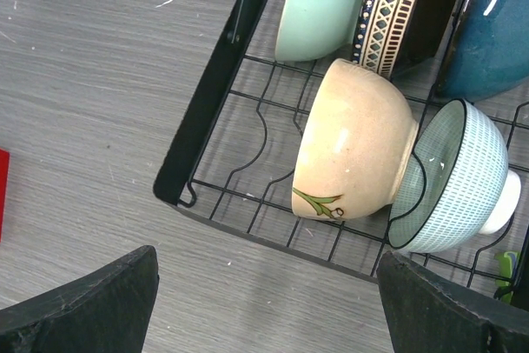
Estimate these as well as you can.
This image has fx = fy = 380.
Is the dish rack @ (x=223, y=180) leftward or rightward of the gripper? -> left
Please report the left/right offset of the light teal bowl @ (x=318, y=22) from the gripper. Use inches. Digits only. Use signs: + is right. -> 1.4
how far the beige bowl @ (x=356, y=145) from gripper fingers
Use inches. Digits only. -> 4.2
